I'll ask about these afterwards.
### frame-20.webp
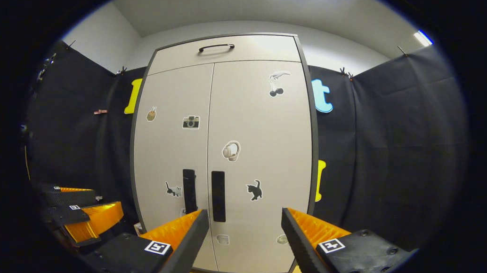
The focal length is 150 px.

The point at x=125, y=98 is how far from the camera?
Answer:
76.1 cm.
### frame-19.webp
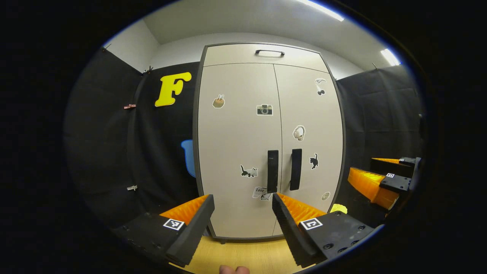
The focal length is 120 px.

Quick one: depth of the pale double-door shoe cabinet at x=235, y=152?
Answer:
34.7 cm.
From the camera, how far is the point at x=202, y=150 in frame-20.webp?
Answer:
34.6 cm.
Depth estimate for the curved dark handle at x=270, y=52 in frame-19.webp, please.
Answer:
34.6 cm.
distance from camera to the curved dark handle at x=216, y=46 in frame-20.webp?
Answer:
37.0 cm.
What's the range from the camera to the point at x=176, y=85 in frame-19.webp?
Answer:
72.5 cm.
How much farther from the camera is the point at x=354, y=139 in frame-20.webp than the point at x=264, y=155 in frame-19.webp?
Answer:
40.5 cm.
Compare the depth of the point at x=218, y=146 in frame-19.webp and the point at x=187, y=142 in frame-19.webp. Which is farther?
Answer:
The point at x=187, y=142 in frame-19.webp.
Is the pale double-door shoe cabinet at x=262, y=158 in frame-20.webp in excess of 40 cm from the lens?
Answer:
Nope.
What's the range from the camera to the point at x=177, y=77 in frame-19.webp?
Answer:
72.8 cm.
